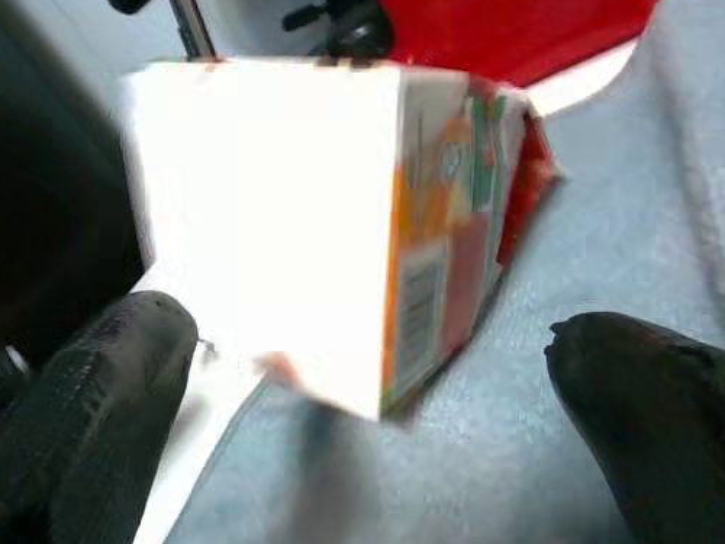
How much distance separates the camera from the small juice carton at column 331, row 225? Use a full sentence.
The distance between the lens and the small juice carton at column 331, row 225 is 10.9 cm.
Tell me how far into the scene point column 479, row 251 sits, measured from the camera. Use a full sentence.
Point column 479, row 251 appears at a camera distance of 14.1 cm.
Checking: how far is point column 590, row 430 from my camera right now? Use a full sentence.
The estimated depth of point column 590, row 430 from the camera is 9.3 cm.
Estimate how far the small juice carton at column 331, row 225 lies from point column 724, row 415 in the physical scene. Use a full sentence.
The actual distance between point column 724, row 415 and the small juice carton at column 331, row 225 is close to 6.7 cm.
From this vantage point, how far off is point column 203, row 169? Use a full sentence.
Seen from the camera, point column 203, row 169 lies at a depth of 12.2 cm.
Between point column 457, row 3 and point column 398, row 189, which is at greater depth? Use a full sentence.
Measured from the camera, the farther of point column 457, row 3 and point column 398, row 189 is point column 457, row 3.
